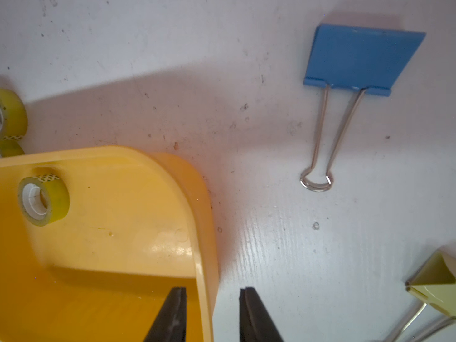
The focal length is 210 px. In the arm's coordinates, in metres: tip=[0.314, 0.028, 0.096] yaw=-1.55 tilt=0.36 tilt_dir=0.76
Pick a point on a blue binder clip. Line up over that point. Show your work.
Blue binder clip: at (358, 58)
Spot straight below the gripper: (246, 223)
Gap right in the image ≈ 0.066 m
Gap up in the image ≈ 0.110 m
Image right, in the arm's axes = (cos(yaw), sin(yaw)) = (cos(-1.55), sin(-1.55)) = (0.021, -1.000)
Image up, in the arm's axes = (-sin(yaw), cos(yaw)) = (1.000, 0.021)
Move = gap right × image right + gap up × image up = 0.066 × (0.021, -1.000) + 0.110 × (1.000, 0.021) = (0.111, -0.064) m
New position = tip + move = (0.314, 0.028) + (0.111, -0.064) = (0.425, -0.036) m
Distance to move = √(0.111² + (-0.064)²) = 0.128 m
Already lined up (within 0.02 m)? 0.128 ≥ 0.02, so no
